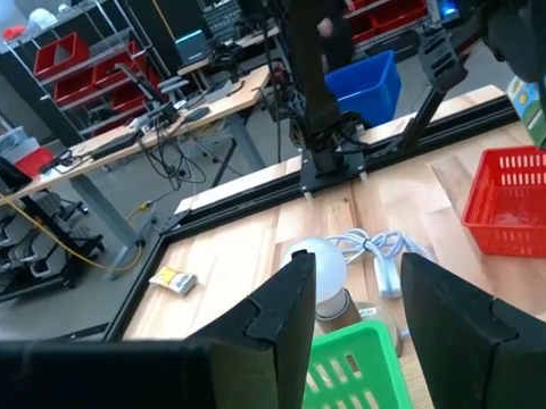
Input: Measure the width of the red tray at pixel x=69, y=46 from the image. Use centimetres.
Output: I'd put it at 31.7 cm.
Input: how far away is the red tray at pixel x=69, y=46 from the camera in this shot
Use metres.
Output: Looks like 4.124 m.
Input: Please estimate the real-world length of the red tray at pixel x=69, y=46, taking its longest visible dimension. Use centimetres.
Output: Somewhere around 65.1 cm.
